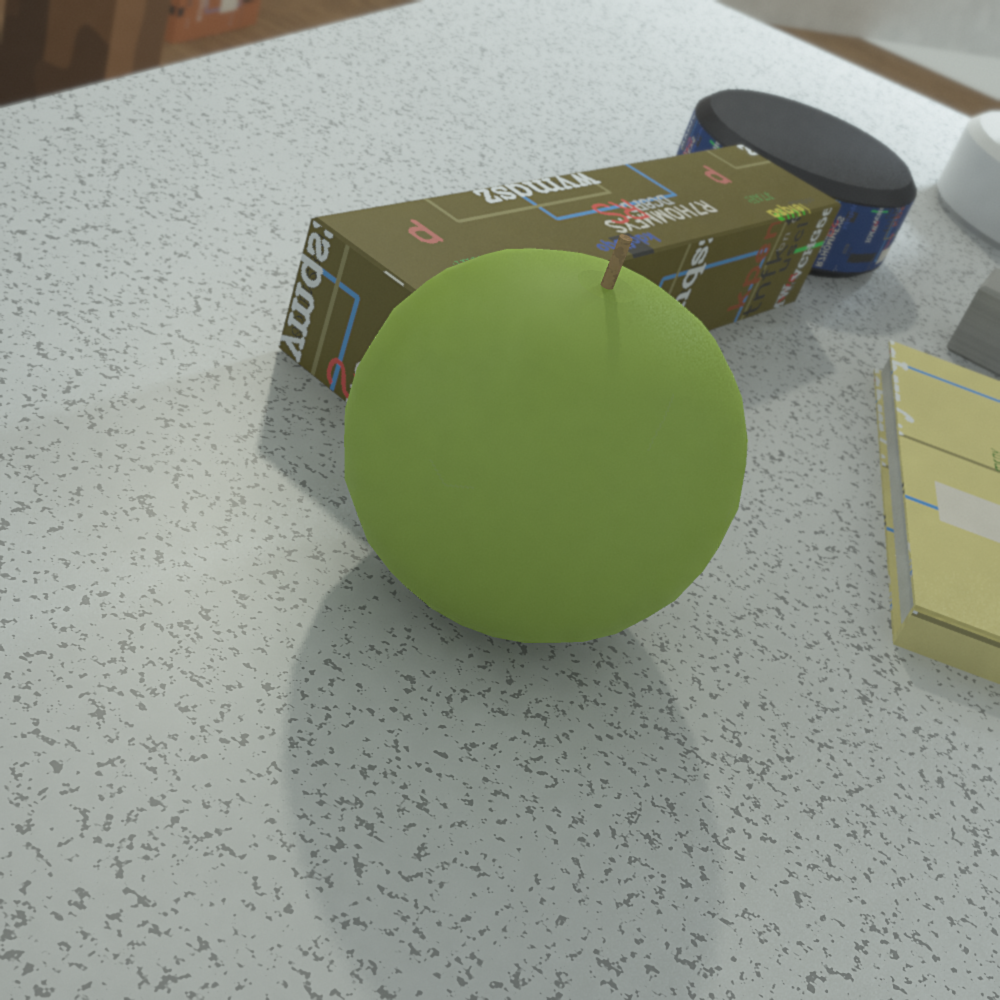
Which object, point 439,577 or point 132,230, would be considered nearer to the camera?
point 439,577

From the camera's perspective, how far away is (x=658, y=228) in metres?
0.395

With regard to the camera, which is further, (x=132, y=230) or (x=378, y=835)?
(x=132, y=230)

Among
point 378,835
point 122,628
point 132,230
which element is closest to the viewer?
point 378,835

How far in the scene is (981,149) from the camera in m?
0.589

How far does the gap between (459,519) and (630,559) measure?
0.103ft

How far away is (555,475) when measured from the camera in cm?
24.8

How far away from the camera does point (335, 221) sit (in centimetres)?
33.7

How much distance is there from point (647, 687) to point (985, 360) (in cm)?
24.4

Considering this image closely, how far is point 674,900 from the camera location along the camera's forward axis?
0.824ft

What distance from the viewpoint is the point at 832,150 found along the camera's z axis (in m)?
0.510

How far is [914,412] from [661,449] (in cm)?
18.4

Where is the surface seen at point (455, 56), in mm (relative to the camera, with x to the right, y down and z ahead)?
(-18, -177, 577)

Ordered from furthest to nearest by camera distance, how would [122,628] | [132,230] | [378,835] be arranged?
[132,230], [122,628], [378,835]

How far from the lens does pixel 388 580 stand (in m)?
0.298

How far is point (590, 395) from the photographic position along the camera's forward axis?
24.9 cm

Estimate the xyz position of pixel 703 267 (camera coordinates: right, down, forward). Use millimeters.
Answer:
(58, -66, 411)

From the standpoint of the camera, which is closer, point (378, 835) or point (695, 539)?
point (378, 835)

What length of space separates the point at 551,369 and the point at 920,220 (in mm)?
389

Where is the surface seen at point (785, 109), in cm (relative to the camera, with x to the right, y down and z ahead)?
(10.5, -14.4, 53.3)

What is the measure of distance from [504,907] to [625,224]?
210 millimetres

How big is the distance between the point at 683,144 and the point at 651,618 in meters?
0.255

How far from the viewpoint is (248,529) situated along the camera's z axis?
0.974 ft
